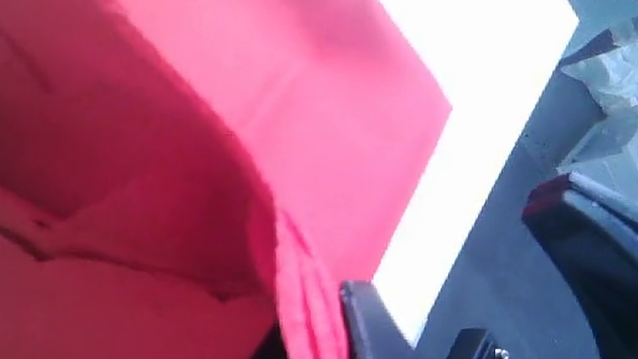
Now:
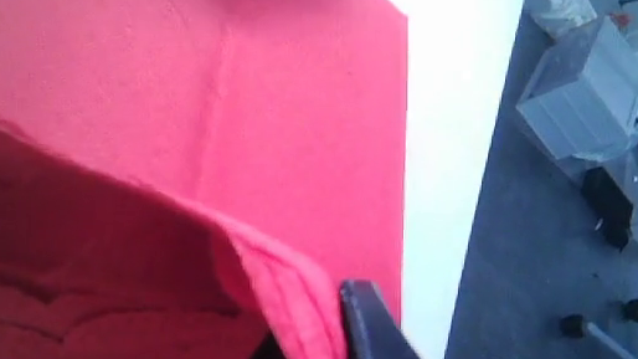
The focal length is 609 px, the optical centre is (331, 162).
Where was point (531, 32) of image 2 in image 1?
[586, 103]
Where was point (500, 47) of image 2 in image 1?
[548, 59]
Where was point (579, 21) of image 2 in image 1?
[633, 102]
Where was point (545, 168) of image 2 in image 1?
hidden
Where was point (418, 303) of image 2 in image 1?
[443, 218]
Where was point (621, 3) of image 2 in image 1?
out of view
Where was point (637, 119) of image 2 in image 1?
out of view
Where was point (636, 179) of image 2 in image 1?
out of view
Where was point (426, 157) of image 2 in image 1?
[470, 118]
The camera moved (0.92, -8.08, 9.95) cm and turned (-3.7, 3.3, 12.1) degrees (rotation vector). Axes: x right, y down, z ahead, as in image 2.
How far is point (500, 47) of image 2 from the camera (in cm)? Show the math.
Same point in image 1: (548, 59)
Lens distortion: small
With the camera's turn undone = (548, 59) rotated by (3.7, -3.3, -12.1) degrees = (482, -19)
Shift in y = -19 - 47 = -66 px
Pixels from centre = -19 - 162 = -181 px
Depth = (focal length · move down - pixels from centre · move ahead) / shift = (609 · (-8.08) - (-181) · 9.95) / (-66) = (-4920.72 - (-1800.95)) / (-66) = -3119.77 / (-66) = 47.3 cm
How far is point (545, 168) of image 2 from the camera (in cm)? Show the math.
Same point in image 1: hidden, so can't triangulate
Estimated depth ≈ 196.2 cm
